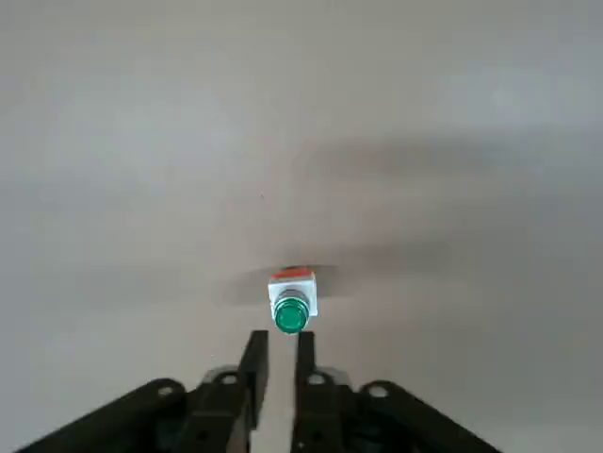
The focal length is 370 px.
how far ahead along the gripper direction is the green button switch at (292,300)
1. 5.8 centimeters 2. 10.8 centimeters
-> 2.
